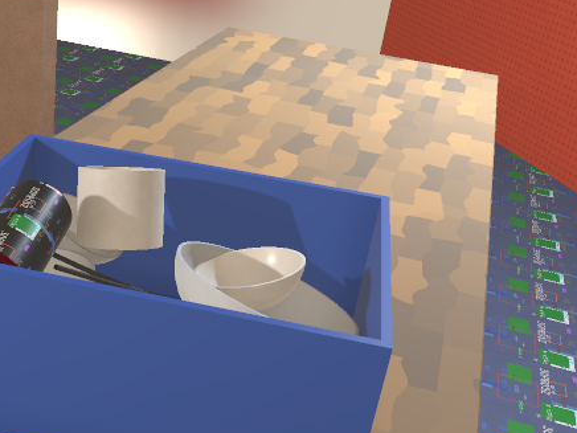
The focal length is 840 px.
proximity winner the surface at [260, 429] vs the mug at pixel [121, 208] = The surface at [260, 429].
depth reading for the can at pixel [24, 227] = 70 centimeters.
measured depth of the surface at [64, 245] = 83 centimeters.
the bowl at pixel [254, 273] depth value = 84 centimeters.
